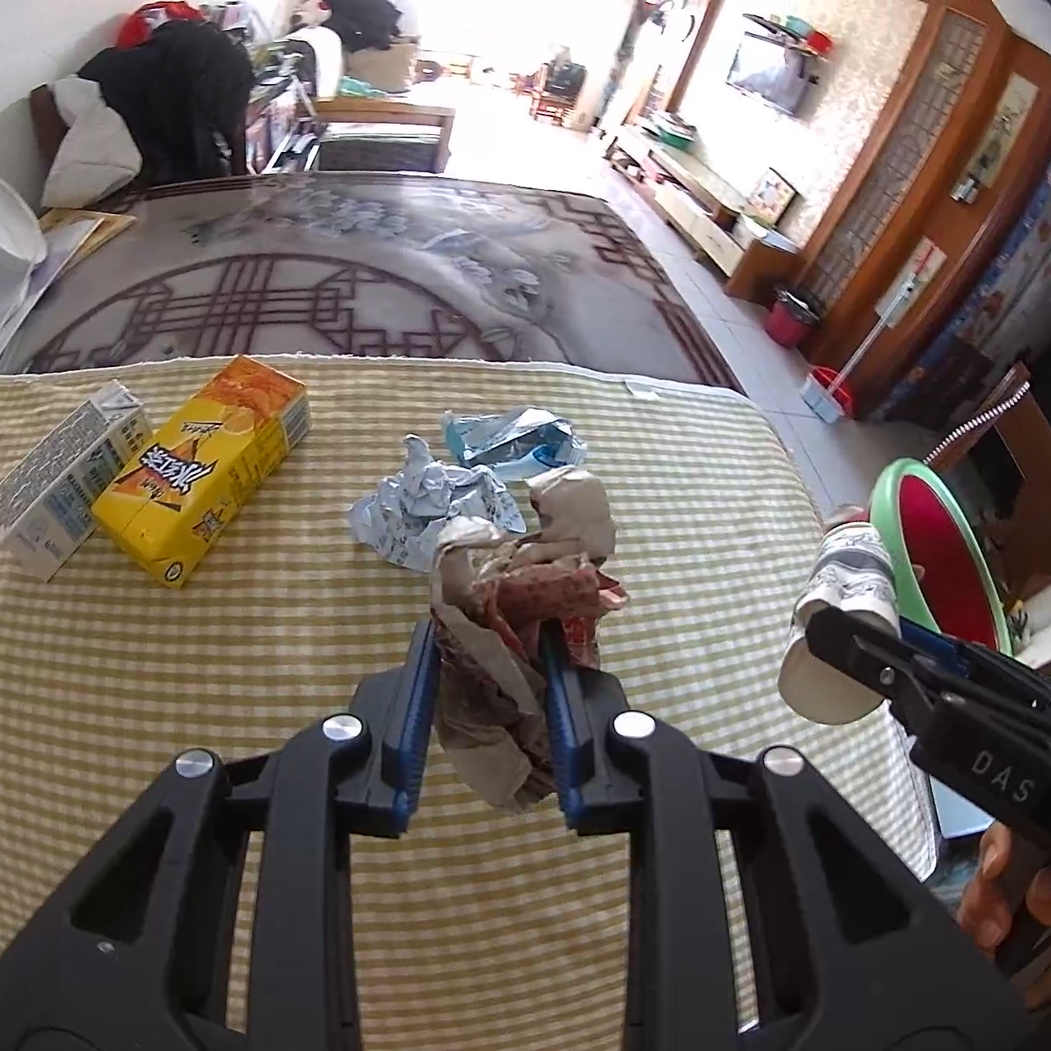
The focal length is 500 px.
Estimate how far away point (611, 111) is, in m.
3.35
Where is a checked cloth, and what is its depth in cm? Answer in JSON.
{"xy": [174, 728], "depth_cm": 18.2}
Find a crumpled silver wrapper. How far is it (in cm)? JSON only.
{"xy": [424, 502], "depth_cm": 23.0}
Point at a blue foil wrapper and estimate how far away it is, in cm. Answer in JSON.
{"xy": [513, 441], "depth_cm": 27.8}
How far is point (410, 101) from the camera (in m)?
1.47
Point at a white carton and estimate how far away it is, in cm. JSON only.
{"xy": [65, 486], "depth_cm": 18.4}
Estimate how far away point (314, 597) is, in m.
0.23
